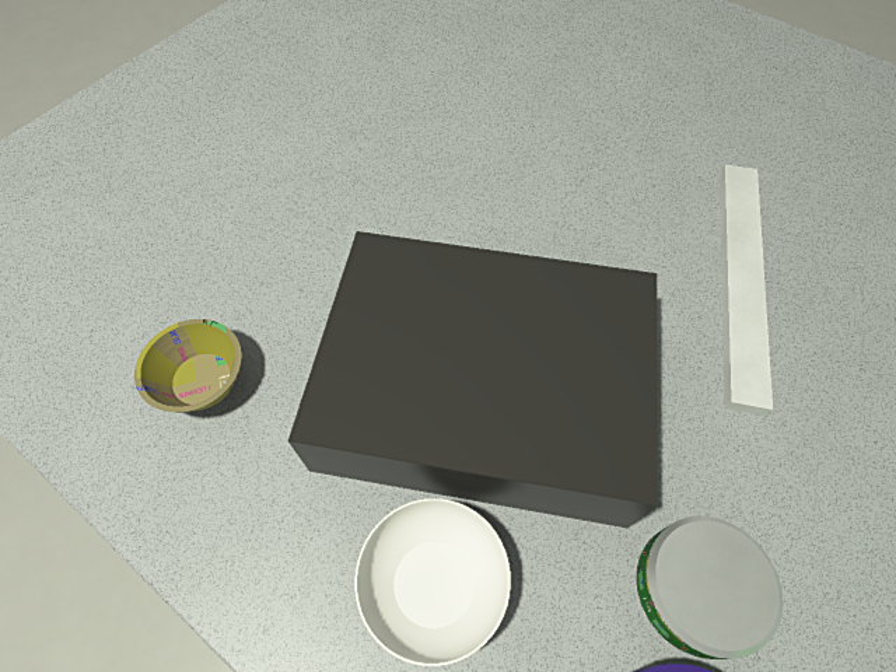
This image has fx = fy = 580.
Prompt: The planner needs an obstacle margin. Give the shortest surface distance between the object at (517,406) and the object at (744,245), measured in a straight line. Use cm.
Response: 7 centimeters.

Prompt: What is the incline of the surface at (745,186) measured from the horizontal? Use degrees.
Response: 0 deg.

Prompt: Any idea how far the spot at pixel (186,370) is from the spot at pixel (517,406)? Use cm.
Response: 27 centimeters.

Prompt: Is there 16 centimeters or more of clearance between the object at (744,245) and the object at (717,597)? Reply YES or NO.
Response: NO.

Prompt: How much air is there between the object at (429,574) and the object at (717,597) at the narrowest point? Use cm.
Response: 9 centimeters.

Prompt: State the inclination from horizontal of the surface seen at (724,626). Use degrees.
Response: 0 deg.

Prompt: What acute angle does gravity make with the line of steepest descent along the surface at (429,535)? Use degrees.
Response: 56 deg.

